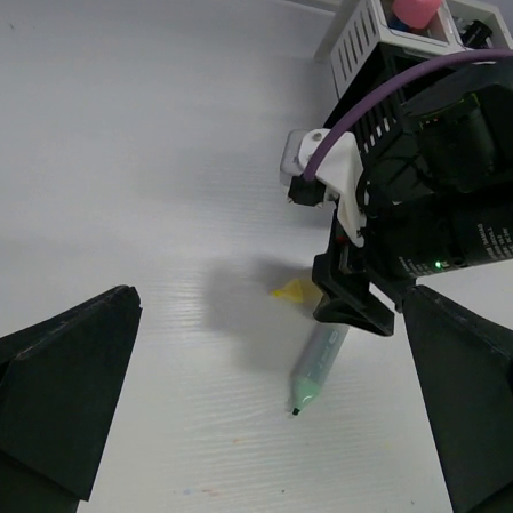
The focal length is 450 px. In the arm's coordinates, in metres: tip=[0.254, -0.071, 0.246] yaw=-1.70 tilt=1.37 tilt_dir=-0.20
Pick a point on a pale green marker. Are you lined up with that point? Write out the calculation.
Pale green marker: at (315, 361)
Going straight down, the gripper lands at: (178, 396)
Error right in the image ≈ 0.115 m
Error up in the image ≈ 0.034 m
Image right, in the arm's axes = (cos(yaw), sin(yaw)) = (cos(-1.70), sin(-1.70)) = (-0.129, -0.992)
Image up, in the arm's axes = (-sin(yaw), cos(yaw)) = (0.992, -0.129)
Move = error right × image right + error up × image up = 0.115 × (-0.129, -0.992) + 0.034 × (0.992, -0.129) = (0.019, -0.118) m
New position = tip + move = (0.254, -0.071) + (0.019, -0.118) = (0.273, -0.189) m
Length of the move = √(0.019² + (-0.118)²) = 0.120 m
Lined up (within 0.02 m)? 0.120 ≥ 0.02, so no
